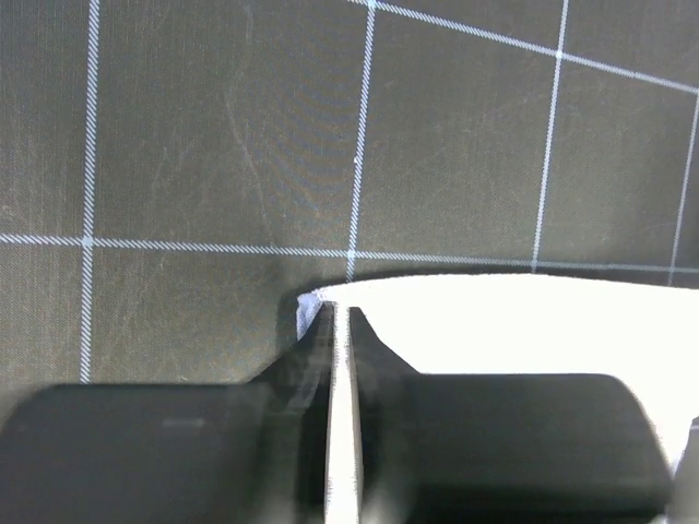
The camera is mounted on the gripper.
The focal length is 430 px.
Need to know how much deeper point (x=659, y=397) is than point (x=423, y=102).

Estimated 6.1 cm.

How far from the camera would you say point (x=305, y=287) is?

Approximately 18.8 cm.

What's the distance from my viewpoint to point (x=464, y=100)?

It's about 20.3 cm away.

